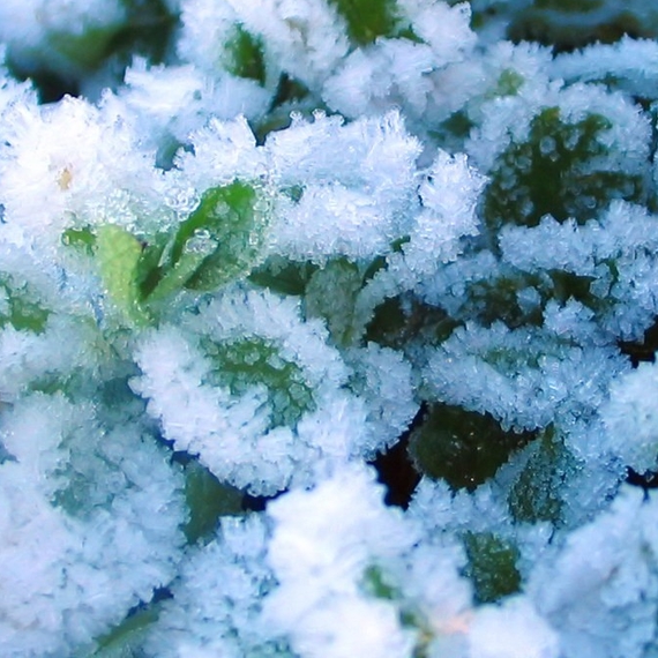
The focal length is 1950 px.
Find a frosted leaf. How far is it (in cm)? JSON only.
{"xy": [253, 390], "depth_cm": 13.2}
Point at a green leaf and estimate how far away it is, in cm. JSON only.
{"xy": [185, 252], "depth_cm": 13.1}
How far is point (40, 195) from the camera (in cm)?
13.1
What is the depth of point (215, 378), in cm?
13.3
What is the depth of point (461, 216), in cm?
13.8
